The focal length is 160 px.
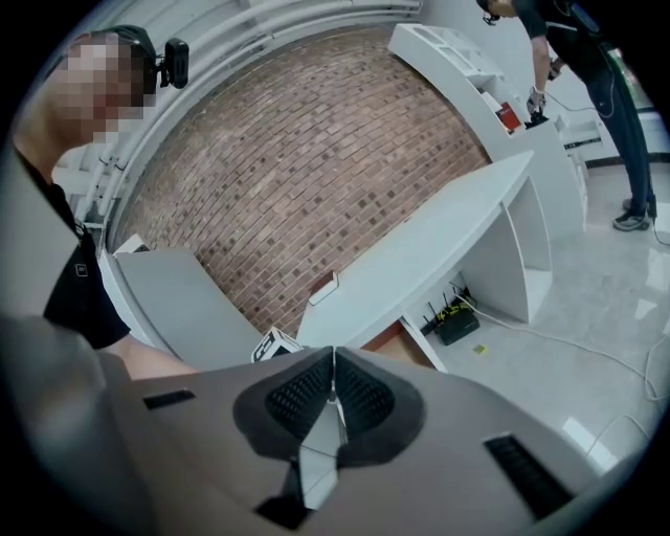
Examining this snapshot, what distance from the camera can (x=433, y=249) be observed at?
38.7 cm

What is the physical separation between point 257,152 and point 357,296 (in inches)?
39.06

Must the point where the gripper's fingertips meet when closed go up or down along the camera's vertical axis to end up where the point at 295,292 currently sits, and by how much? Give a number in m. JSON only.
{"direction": "down", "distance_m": 0.089}

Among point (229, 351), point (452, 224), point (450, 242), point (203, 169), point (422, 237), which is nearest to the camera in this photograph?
point (450, 242)

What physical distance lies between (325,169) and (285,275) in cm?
66.0

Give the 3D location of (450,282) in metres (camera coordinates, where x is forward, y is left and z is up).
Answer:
(0.866, -0.706, -0.082)

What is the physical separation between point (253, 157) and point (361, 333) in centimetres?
106.9

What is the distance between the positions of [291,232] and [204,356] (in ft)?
2.420

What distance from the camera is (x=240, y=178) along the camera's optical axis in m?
0.779

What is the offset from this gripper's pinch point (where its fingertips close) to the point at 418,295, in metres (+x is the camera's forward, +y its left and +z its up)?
(0.230, -0.191, -0.008)

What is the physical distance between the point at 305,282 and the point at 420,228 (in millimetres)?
668

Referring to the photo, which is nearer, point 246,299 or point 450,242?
point 450,242

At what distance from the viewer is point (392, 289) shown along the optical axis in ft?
1.270

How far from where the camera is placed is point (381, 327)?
1.139ft

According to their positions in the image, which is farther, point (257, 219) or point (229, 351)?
point (257, 219)

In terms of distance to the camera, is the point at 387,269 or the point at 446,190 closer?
the point at 387,269

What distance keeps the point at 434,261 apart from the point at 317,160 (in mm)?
827

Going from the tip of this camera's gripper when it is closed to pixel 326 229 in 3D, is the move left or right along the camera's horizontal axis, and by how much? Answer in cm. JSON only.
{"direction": "left", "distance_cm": 6.0}

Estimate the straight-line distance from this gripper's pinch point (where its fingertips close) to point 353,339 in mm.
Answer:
258

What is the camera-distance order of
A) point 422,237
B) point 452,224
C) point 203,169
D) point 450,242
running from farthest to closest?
1. point 203,169
2. point 422,237
3. point 452,224
4. point 450,242

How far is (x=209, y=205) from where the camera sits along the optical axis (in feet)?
2.599

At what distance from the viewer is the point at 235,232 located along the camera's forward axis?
2.748 feet

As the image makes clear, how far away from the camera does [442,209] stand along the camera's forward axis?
57.0 cm

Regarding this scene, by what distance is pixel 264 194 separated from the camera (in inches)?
31.88

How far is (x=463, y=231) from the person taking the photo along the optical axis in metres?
0.341

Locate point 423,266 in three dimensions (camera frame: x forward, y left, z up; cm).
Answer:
(36.6, -21.3, 0.6)

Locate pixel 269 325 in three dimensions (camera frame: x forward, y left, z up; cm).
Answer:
(95.8, 44.9, -36.9)
